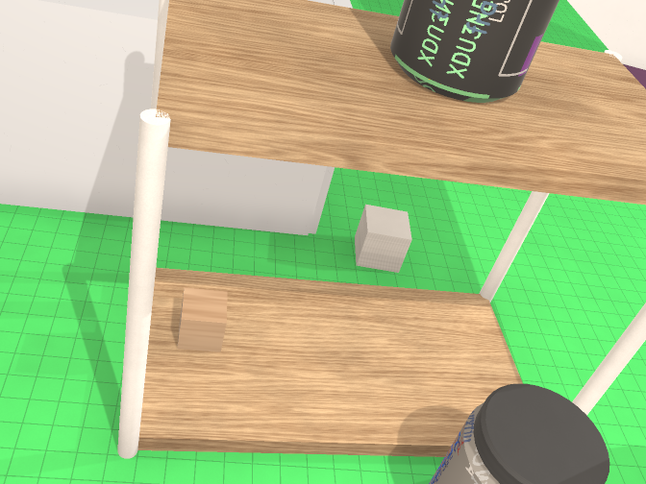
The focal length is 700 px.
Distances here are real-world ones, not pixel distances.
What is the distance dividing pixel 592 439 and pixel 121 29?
411 mm

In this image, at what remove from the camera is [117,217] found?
2.003ft

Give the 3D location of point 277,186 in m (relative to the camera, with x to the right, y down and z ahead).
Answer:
(-0.040, -0.048, 0.610)

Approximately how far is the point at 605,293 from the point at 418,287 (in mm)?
199

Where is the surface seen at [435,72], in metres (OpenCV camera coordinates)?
(0.058, -0.086, 0.356)

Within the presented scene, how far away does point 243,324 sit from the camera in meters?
0.53

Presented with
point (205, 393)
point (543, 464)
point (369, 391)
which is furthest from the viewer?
point (369, 391)

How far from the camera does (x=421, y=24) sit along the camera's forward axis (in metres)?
0.35

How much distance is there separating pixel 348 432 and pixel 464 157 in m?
0.23

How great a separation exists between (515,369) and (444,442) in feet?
0.35

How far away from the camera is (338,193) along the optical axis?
71.3cm

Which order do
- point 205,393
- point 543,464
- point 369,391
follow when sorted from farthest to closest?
1. point 369,391
2. point 205,393
3. point 543,464

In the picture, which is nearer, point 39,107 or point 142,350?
point 142,350

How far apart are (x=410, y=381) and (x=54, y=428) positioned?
251 mm

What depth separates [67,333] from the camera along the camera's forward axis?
50.4cm

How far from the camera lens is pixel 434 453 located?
492 mm

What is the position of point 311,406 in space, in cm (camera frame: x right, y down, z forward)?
(-0.8, 11.5, 48.6)

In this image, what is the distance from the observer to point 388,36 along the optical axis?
0.41m

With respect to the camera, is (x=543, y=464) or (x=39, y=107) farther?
(x=39, y=107)

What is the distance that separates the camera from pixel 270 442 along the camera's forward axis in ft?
1.50

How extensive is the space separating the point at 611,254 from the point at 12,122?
593 millimetres

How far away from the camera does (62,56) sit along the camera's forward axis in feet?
1.68
